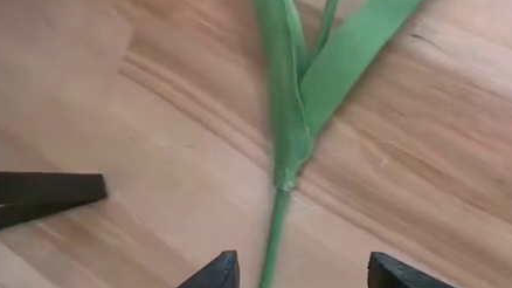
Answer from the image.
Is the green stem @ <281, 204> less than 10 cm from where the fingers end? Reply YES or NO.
YES.
